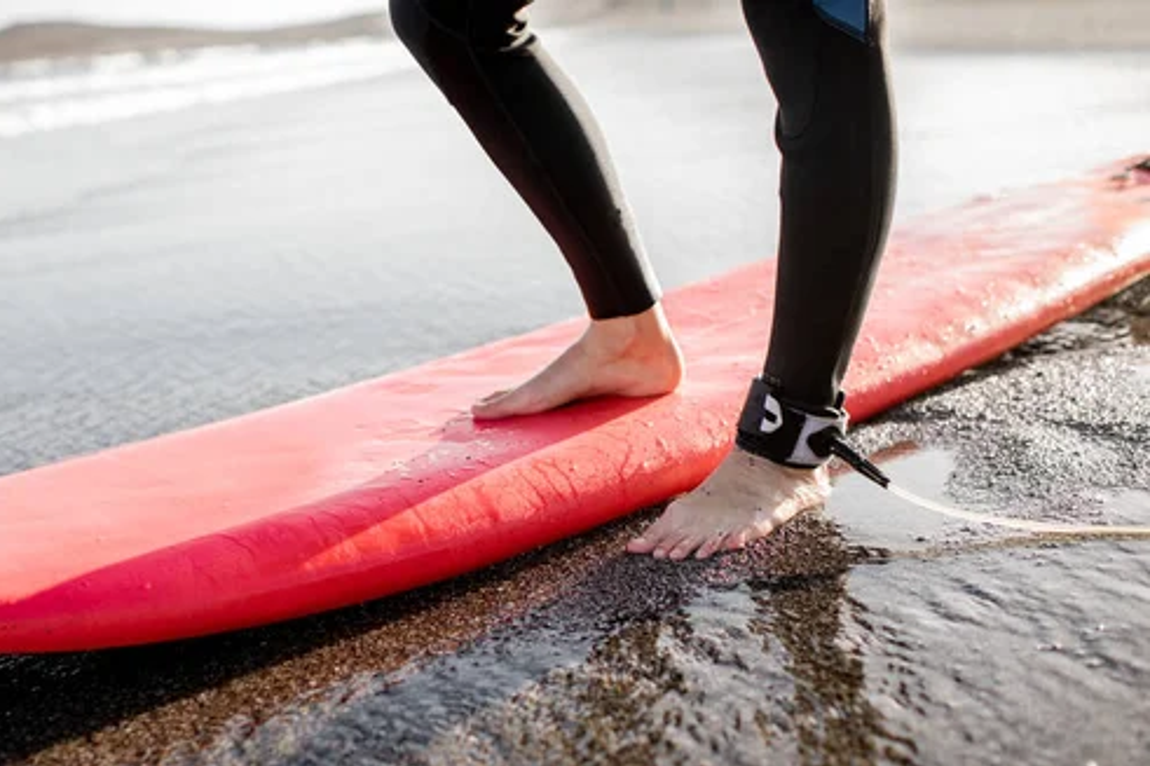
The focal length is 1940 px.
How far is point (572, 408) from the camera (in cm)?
216.1
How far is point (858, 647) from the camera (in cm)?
174.6
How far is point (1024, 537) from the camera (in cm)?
189.3
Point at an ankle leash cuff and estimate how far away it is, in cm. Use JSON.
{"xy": [788, 429], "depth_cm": 195.3}
